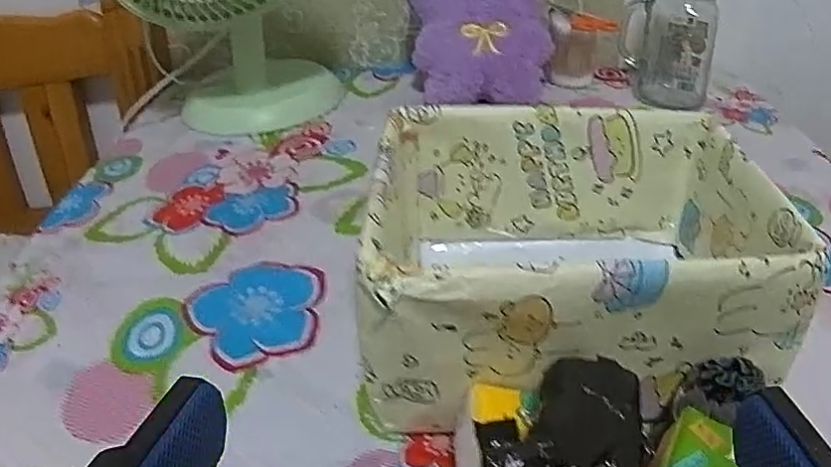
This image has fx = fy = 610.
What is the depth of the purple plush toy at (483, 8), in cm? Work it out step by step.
True size ≈ 12.3 cm
Endpoints: (418, 15), (540, 3)
Apparent size = √((540 − 418)² + (15 − 3)²) = 123 px
Distance from the camera = focal length × true size ÷ apparent size = 610 × 12.3 ÷ 123 = 61.0 cm
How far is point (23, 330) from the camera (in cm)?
30.2
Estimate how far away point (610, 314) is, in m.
0.227
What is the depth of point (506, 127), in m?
0.346
